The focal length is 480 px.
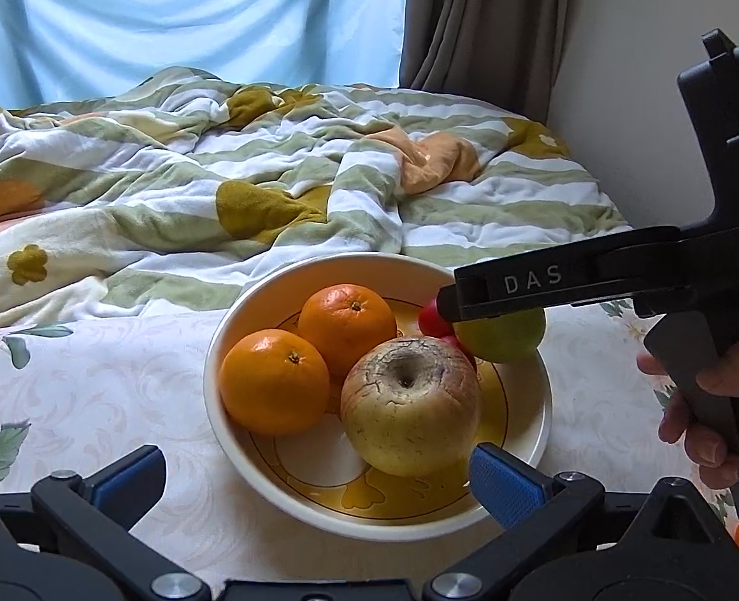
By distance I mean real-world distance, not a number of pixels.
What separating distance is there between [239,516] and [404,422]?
0.327ft

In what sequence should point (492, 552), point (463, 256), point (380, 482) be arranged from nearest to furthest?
point (492, 552) → point (380, 482) → point (463, 256)

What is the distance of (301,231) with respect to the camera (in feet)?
1.982

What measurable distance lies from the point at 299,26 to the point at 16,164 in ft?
3.025

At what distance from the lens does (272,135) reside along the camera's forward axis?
0.912 metres

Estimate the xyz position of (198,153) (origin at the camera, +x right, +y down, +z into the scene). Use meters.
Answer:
(-0.330, -0.297, 0.866)

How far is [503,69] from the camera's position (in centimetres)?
126.3

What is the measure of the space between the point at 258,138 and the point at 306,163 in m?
0.179

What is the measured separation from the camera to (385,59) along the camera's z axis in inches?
53.72

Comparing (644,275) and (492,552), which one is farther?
(644,275)

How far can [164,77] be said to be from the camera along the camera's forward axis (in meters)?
1.035

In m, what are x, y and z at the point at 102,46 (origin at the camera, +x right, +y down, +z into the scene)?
(-0.750, -0.769, 1.088)

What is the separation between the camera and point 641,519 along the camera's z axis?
0.244 ft

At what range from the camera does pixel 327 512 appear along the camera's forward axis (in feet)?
0.673

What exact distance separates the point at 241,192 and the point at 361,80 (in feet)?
3.024

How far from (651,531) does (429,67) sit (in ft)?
4.532

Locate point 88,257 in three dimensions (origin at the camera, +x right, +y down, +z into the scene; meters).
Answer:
(-0.387, -0.068, 0.578)

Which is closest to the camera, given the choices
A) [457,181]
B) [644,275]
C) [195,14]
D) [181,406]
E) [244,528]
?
[644,275]

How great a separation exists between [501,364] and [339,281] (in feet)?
0.396

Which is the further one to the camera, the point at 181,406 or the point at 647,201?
the point at 647,201

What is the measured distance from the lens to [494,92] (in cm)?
131.5

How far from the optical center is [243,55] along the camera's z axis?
1236 millimetres

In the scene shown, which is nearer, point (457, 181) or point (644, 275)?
point (644, 275)
